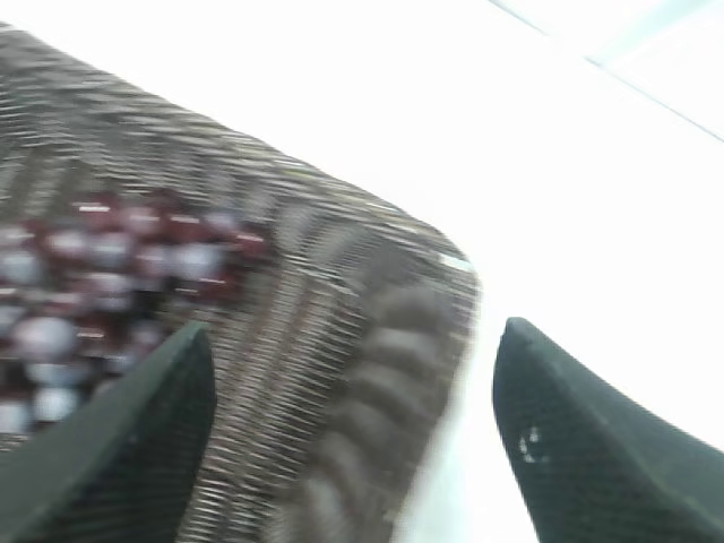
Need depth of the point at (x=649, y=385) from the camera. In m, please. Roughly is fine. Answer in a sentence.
The distance from the camera to the point at (x=649, y=385) is 0.28 m.
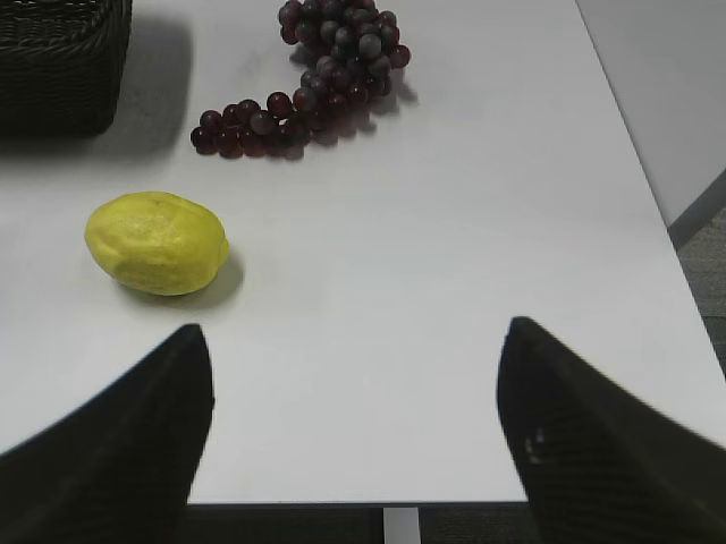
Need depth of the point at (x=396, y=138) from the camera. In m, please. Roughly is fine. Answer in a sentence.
The distance from the camera to the point at (x=396, y=138) is 0.47 m.
